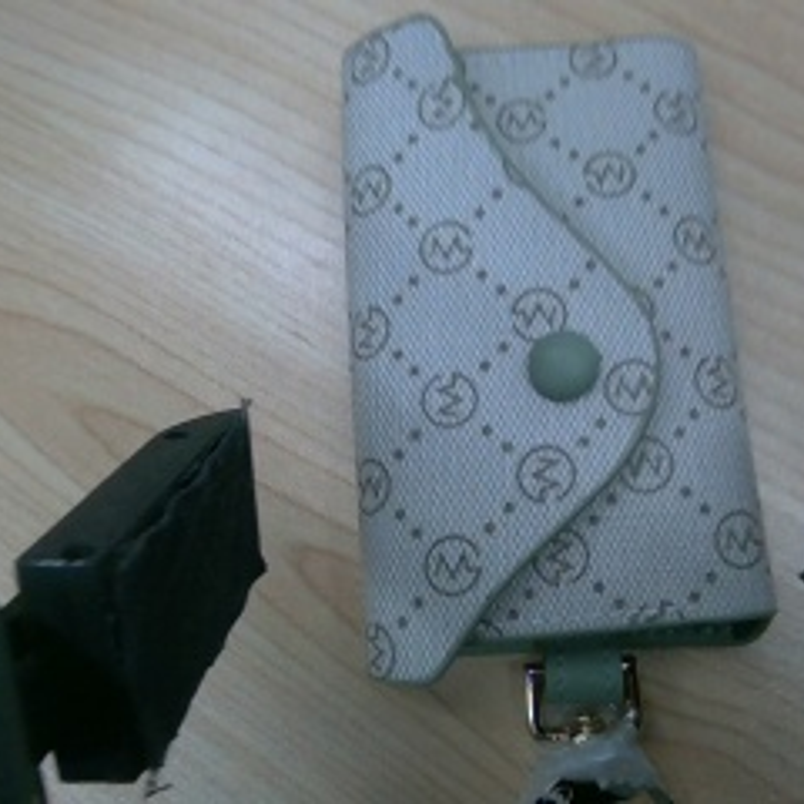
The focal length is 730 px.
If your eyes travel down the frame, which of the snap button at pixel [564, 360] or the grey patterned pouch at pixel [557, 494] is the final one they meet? the grey patterned pouch
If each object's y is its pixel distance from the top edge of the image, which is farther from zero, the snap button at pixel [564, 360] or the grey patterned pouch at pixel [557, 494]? the grey patterned pouch
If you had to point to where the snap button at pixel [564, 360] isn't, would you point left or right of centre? left
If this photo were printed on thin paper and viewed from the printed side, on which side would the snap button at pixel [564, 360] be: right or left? right
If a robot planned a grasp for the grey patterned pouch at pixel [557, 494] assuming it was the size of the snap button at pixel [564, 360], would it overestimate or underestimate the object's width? underestimate
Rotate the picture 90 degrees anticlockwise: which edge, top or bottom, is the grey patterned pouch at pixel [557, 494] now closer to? top
